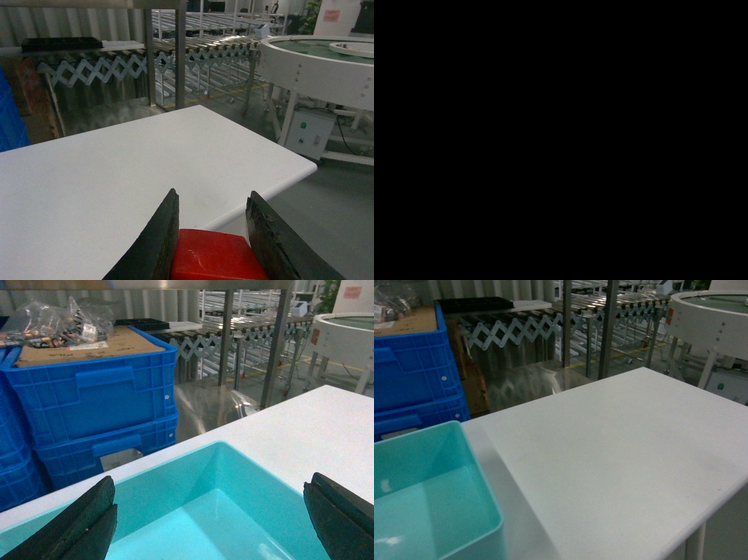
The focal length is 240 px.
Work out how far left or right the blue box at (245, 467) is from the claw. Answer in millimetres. Right: 69 mm
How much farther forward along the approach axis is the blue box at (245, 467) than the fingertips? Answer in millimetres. About 194 mm
